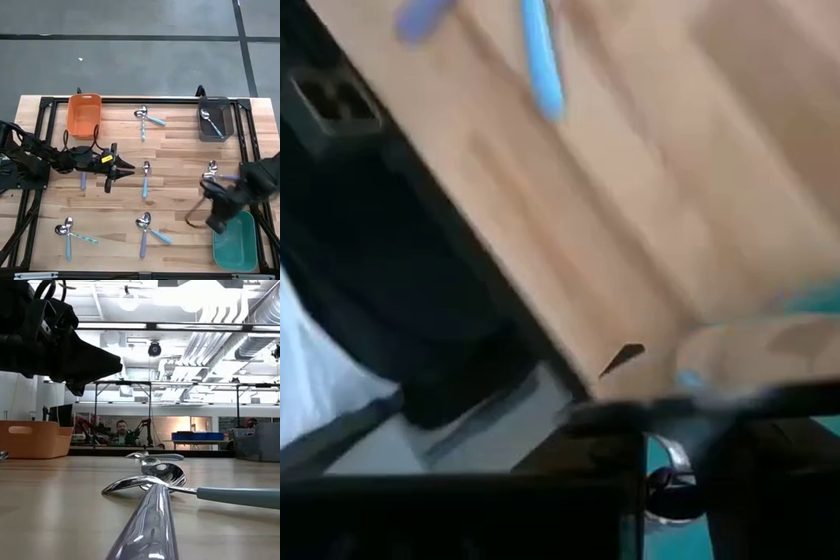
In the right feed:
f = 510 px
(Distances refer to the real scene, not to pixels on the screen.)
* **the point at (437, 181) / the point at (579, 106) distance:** 4.8 in
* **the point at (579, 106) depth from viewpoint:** 11.3 in
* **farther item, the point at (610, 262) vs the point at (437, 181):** the point at (437, 181)
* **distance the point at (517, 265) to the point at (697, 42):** 6.9 in
